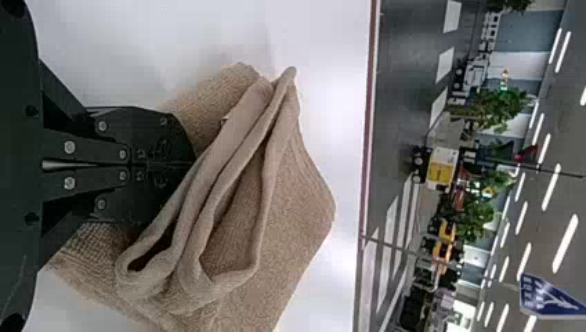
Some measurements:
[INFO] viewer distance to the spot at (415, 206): 6.5 m
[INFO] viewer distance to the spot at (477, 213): 9.8 m
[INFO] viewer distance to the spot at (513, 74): 11.0 m
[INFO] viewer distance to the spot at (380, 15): 2.8 m
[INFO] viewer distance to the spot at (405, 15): 3.4 m
